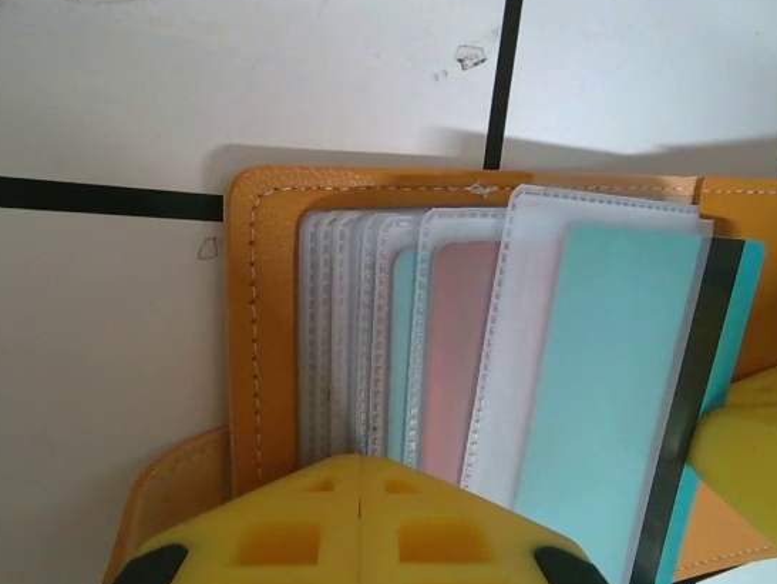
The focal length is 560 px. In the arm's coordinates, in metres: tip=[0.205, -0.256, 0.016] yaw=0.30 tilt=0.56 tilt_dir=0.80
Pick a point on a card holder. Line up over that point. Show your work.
Card holder: pixel (248, 332)
Spot straight below the gripper: (335, 458)
Offset right in the image ~ -0.017 m
Offset up in the image ~ 0.027 m
Image right, in the arm's axes = (cos(yaw), sin(yaw)) = (cos(0.30), sin(0.30)) = (0.955, 0.296)
Image up, in the arm's axes = (-sin(yaw), cos(yaw)) = (-0.296, 0.955)
Move = offset right * image right + offset up * image up = -0.017 * (0.955, 0.296) + 0.027 * (-0.296, 0.955) = (-0.024, 0.021) m
New position = tip + move = (0.205, -0.256) + (-0.024, 0.021) = (0.181, -0.235) m
Distance to move = sqrt((-0.024)**2 + 0.021**2) = 0.032 m
Lined up to begin with (within 0.02 m)? 0.032 >= 0.02, so no
